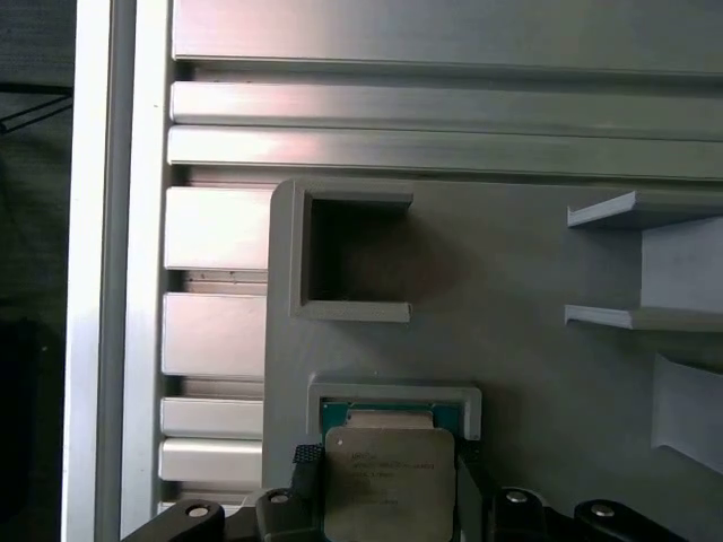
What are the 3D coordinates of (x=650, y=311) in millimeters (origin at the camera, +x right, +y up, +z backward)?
(87, -11, -133)

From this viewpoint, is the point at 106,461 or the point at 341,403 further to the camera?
the point at 106,461

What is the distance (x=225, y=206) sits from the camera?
169mm

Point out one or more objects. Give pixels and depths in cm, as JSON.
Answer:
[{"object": "cpu", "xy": [390, 480], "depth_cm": 14.1}]

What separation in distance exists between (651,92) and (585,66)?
0.090ft

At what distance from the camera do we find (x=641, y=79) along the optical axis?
168 millimetres

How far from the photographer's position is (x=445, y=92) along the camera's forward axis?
168mm

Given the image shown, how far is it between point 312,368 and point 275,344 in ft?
0.052

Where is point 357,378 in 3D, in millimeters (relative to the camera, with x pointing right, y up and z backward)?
(-1, -36, -157)

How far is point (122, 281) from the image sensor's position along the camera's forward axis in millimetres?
172

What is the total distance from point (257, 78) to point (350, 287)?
3.50 inches

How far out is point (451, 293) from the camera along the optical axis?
16.1cm

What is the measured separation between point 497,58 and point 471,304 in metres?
0.093

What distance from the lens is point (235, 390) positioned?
171mm

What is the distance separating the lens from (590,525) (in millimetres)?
100

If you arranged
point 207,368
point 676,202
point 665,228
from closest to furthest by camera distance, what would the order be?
point 676,202
point 665,228
point 207,368

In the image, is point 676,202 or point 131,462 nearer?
point 676,202

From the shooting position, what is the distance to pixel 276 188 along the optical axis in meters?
0.165
